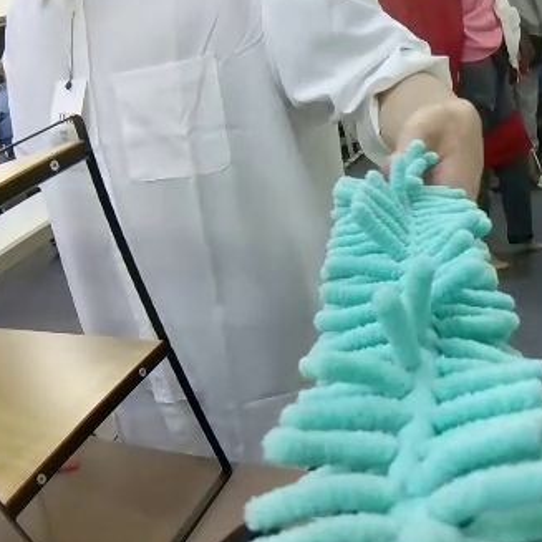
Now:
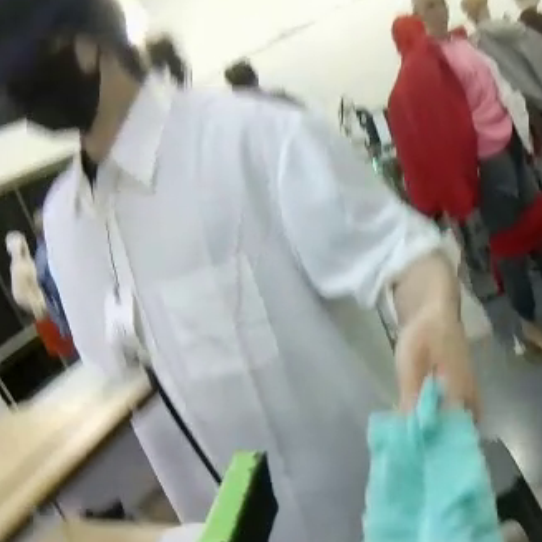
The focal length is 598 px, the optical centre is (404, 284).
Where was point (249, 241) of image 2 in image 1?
[223, 38]
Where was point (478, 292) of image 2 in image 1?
hidden
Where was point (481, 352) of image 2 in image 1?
hidden
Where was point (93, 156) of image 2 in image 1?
out of view
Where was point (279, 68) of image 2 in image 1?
out of view
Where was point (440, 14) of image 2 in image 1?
out of view
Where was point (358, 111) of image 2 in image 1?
hidden
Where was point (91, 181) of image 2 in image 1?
out of view
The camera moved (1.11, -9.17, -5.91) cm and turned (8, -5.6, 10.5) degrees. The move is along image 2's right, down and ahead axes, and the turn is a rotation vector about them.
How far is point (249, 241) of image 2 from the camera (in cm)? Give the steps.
In image 1: (223, 38)
Lens distortion: too large to triangulate
Depth ≈ 68.0 cm
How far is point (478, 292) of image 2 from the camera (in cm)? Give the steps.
In image 1: hidden, so can't triangulate
Depth ≈ 352.2 cm
